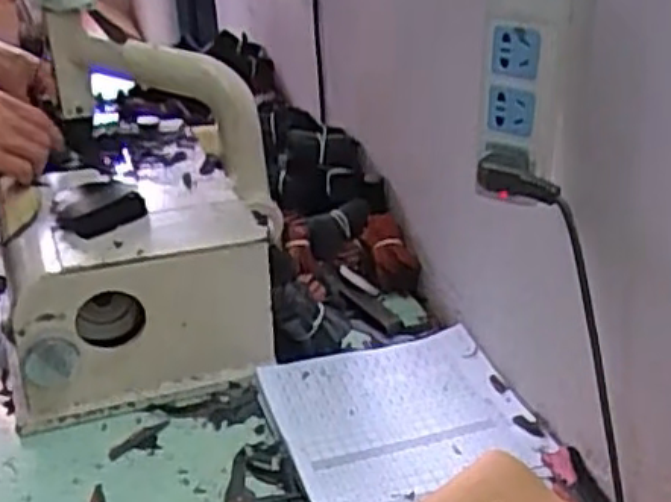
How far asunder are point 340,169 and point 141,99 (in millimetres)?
408

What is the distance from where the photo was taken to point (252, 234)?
814 millimetres

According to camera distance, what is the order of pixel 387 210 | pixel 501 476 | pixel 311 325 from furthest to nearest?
pixel 387 210 > pixel 311 325 > pixel 501 476

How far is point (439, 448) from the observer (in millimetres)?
746

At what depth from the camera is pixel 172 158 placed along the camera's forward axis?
3.177 ft

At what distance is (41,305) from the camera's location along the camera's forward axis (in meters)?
0.77

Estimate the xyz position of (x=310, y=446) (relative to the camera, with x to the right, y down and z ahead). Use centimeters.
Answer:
(-2.1, 16.2, 76.2)

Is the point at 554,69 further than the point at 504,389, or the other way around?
the point at 504,389

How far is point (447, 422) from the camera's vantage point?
78.0cm

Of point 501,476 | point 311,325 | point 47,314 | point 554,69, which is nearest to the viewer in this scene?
point 554,69

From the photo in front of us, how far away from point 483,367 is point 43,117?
47.2 centimetres

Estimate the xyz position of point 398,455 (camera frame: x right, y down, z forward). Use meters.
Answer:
(0.051, 0.166, 0.742)

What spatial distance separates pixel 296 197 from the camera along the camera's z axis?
1086 mm

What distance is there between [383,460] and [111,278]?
0.883ft

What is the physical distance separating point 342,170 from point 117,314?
1.153 feet

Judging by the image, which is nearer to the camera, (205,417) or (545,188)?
(545,188)

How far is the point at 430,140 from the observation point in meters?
1.31

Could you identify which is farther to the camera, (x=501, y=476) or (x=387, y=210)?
(x=387, y=210)

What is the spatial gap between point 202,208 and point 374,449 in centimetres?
27.8

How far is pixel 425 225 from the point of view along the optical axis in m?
1.47

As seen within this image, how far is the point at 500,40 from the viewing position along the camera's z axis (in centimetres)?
61.6

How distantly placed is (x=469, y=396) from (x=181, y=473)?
258 millimetres

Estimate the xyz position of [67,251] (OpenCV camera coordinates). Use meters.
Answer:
(-0.229, 0.001, 0.807)
